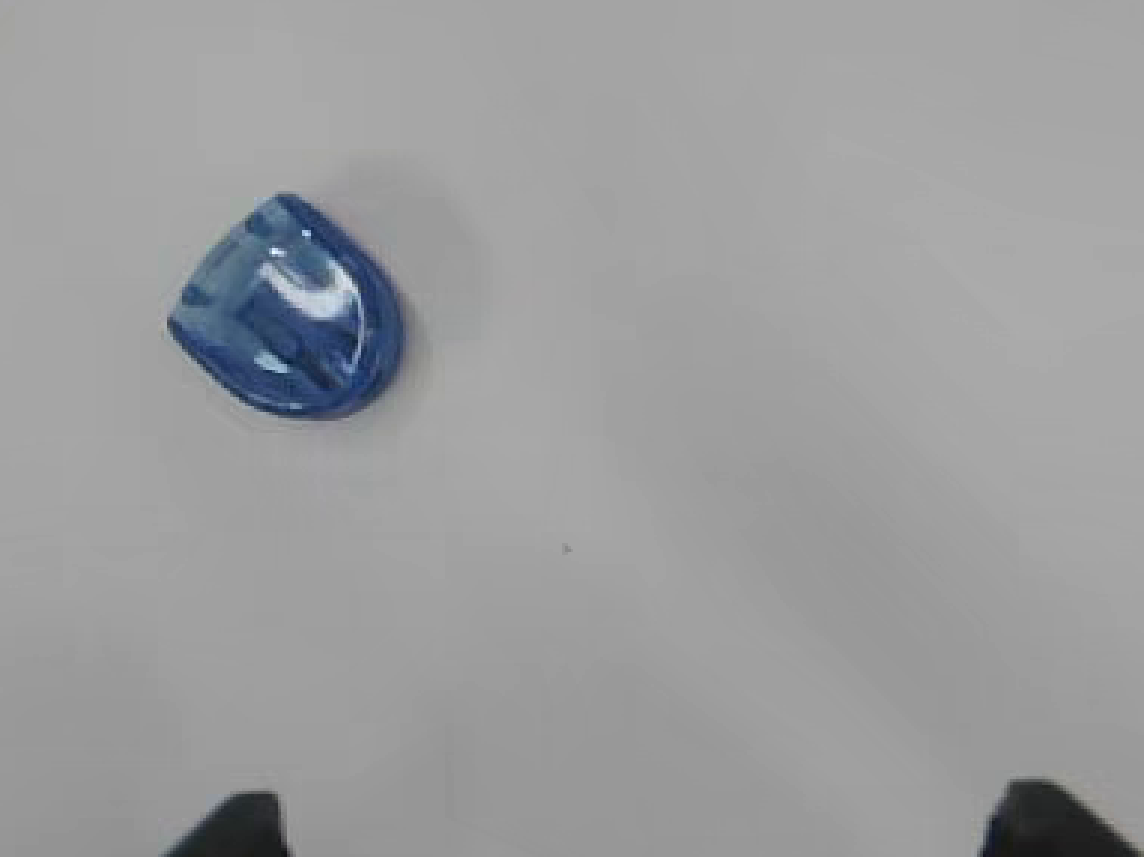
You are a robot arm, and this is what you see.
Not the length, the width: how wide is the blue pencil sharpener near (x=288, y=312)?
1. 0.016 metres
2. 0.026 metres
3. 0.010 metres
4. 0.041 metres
4
